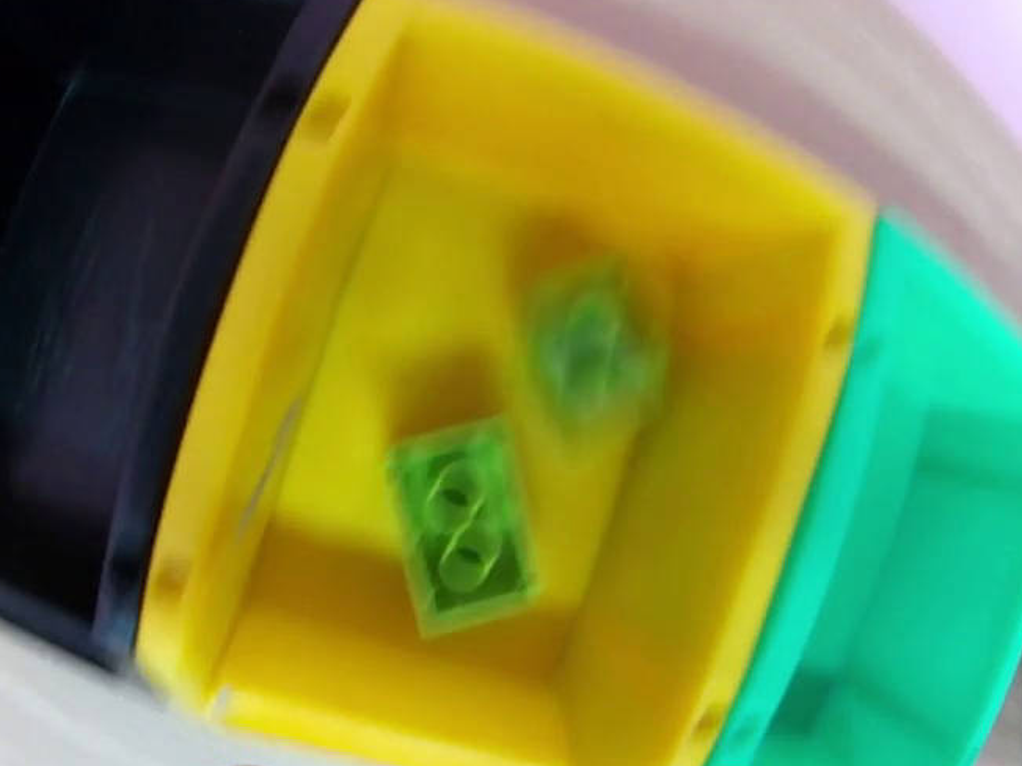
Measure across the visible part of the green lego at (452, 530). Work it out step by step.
Physical size ≈ 3.1 cm
Edges: (405, 539), (522, 517)
Apparent size = √((522 - 405)² + (539 - 517)²) = 119 px
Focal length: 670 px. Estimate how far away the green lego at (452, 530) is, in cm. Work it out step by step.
Depth = focal length × physical size / apparent size = 670 × 3.1 / 119 = 17.5 cm
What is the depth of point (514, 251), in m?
0.185
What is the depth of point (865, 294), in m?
0.124
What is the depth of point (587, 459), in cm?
19.8
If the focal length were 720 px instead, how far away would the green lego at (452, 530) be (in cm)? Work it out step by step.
Depth = focal length × physical size / apparent size = 720 × 3.1 / 119 = 18.8 cm
